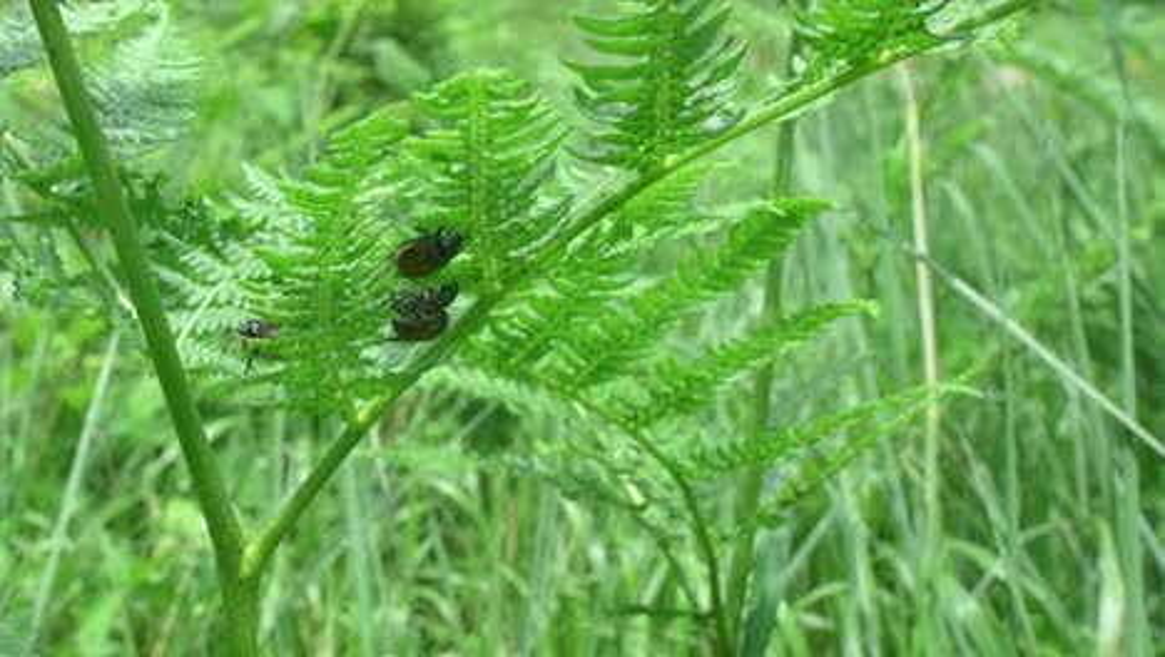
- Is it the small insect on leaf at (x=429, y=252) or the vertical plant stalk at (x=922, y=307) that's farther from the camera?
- Probably the vertical plant stalk.
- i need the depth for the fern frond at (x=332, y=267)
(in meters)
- Its depth is about 0.324 meters.
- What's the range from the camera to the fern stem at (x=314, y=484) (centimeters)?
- Roughly 33.8 centimeters.
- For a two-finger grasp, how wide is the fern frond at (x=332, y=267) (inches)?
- Looks like 0.8 inches.
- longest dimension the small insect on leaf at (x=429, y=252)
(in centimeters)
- About 1.0 centimeters.
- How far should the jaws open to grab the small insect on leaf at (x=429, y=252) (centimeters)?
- I'd say 0.5 centimeters.
